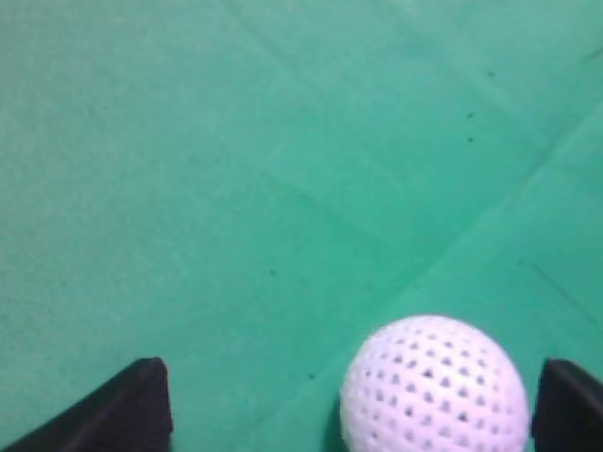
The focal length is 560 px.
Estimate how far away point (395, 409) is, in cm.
10.9
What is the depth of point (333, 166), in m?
0.145
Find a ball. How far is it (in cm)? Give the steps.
Pixel: (435, 411)
Opposite edges: (340, 412), (528, 412)
Apparent size = 528 - 340 = 188 px
Physical size ≈ 3.9 cm
Distance = focal length · physical size / apparent size = 560 · 3.9 / 188 = 11.6 cm
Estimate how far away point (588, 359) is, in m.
0.150
